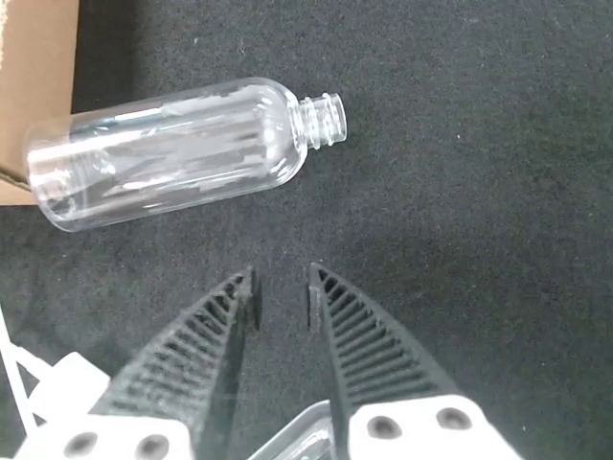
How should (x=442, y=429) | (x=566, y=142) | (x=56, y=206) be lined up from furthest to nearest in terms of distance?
(x=566, y=142)
(x=56, y=206)
(x=442, y=429)

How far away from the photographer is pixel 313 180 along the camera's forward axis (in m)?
0.188

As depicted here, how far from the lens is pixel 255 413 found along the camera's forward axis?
0.557 feet

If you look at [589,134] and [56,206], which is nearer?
[56,206]

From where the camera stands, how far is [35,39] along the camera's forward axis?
0.549 feet

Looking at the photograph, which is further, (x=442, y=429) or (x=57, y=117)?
(x=57, y=117)

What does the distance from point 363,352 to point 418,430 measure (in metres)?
0.025

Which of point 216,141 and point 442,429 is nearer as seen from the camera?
point 442,429

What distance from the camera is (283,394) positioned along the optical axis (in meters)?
0.171

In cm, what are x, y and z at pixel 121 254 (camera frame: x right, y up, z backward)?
(-7.5, -1.3, -18.2)

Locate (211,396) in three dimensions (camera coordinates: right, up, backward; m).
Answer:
(-0.018, -0.034, -0.086)

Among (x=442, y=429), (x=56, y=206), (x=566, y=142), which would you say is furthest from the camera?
(x=566, y=142)

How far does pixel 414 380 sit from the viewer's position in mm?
91

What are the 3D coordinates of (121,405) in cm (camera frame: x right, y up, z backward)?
(-3.4, -3.5, -8.3)

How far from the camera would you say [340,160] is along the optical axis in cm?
19.0

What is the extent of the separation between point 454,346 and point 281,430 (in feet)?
0.250

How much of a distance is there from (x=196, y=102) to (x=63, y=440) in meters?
0.113

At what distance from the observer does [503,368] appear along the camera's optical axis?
174 millimetres

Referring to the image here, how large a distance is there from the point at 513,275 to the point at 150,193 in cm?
14.8

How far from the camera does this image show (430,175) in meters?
0.189

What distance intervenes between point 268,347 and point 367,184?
0.080 metres

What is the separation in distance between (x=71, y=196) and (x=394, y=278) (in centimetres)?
12.5

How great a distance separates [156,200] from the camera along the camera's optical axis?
6.21 inches
